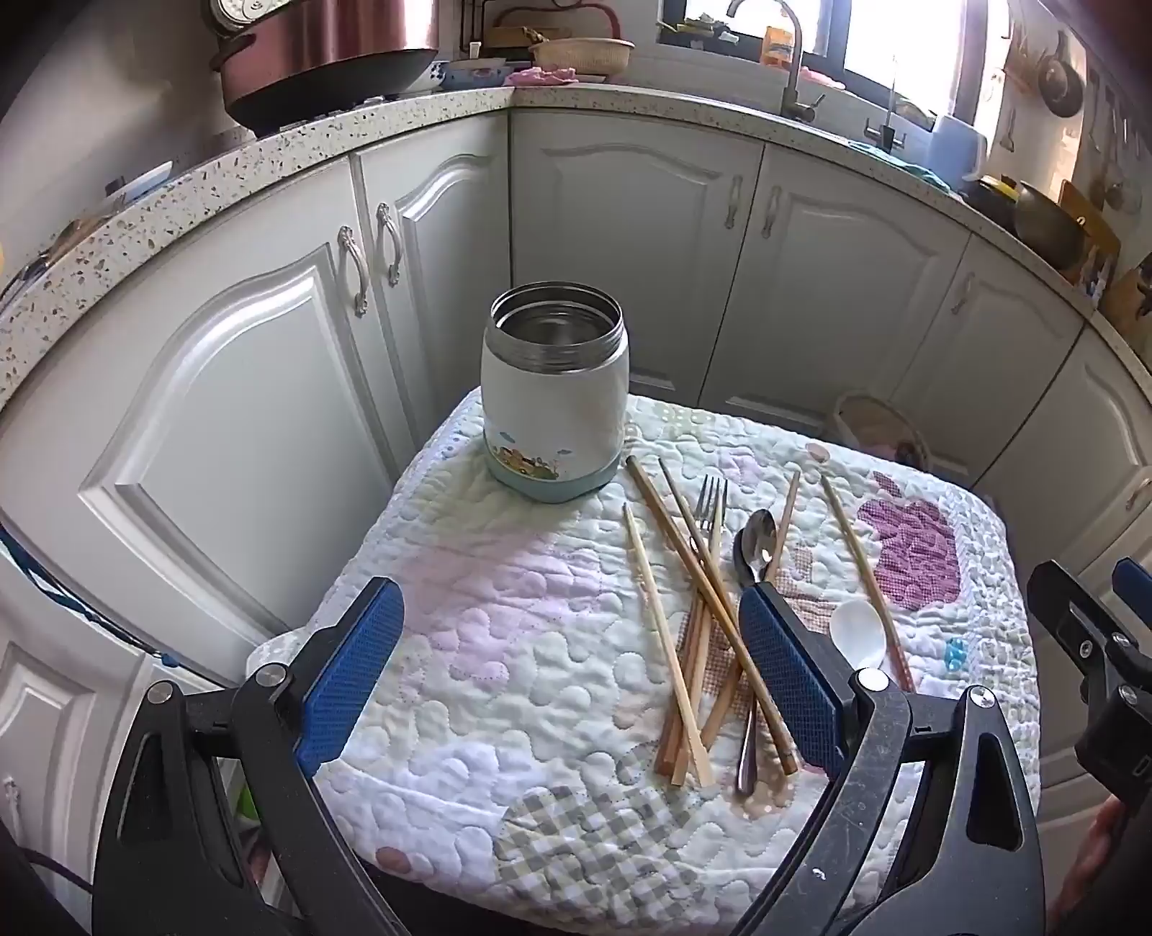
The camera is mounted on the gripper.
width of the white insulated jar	9.1 cm.
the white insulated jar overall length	15.3 cm.
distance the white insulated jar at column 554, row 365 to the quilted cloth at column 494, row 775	23.0 cm.
